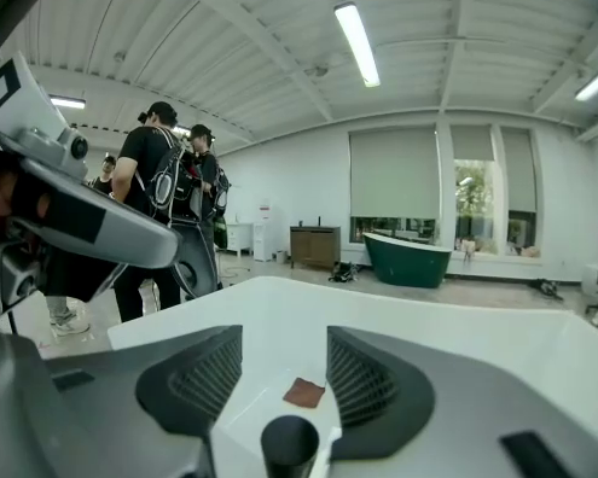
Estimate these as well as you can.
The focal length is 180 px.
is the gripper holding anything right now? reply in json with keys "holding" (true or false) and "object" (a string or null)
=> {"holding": false, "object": null}
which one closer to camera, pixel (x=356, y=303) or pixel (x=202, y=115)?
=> Pixel (x=356, y=303).
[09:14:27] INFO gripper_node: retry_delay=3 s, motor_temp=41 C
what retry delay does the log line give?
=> 3 s
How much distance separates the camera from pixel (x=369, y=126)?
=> 9.6 ft.
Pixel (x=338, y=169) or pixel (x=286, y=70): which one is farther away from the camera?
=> Pixel (x=338, y=169).
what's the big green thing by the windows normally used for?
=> taking a bath
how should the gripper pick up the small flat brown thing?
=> pinch it gently by a raised edge or corner and lift it straight up.
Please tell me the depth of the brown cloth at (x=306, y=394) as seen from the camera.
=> 2.1 ft.
